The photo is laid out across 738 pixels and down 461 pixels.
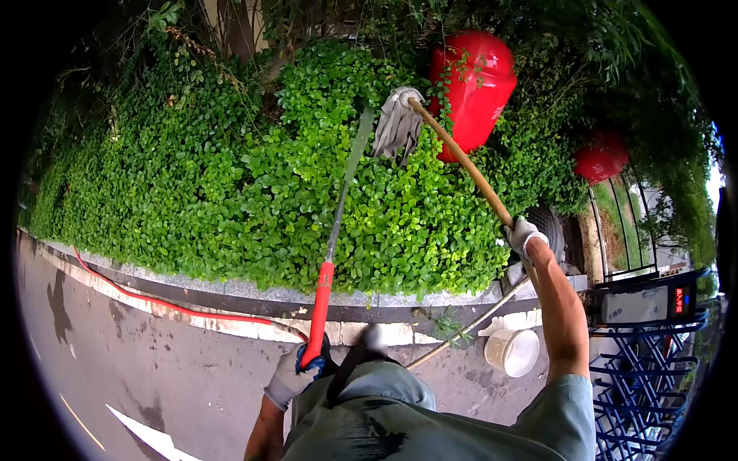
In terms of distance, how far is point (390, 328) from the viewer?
1.277 metres

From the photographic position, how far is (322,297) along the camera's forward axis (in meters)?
0.461

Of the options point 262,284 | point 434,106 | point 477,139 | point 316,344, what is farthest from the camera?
point 477,139

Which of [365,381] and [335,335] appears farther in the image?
[335,335]

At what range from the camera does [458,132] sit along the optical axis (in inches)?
43.57

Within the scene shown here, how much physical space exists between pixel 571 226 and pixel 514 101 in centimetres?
137.0

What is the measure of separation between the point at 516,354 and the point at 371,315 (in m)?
1.064

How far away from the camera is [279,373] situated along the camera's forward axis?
0.366m

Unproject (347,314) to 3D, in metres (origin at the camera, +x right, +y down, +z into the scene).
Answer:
(-0.147, 0.419, 1.278)

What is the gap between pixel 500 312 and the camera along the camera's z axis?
138.5 centimetres

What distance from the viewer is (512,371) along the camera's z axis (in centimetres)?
106.7

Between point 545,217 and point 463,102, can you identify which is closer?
point 463,102

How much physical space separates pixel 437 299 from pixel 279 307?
0.898 meters

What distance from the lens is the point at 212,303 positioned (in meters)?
1.160

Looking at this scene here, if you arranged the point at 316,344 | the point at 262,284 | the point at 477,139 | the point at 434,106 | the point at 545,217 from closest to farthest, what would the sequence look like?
the point at 316,344, the point at 262,284, the point at 434,106, the point at 477,139, the point at 545,217

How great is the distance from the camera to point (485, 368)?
1267 millimetres

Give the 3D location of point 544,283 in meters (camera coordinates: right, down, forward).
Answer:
(0.328, 0.084, 0.364)

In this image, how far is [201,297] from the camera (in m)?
1.158

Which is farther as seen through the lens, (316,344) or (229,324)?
(229,324)

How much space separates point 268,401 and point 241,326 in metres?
1.039

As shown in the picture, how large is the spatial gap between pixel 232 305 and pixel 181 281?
1.239 feet

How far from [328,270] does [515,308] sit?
4.813 ft

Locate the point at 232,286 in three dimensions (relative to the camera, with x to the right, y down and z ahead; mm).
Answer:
(-789, 261, 1133)
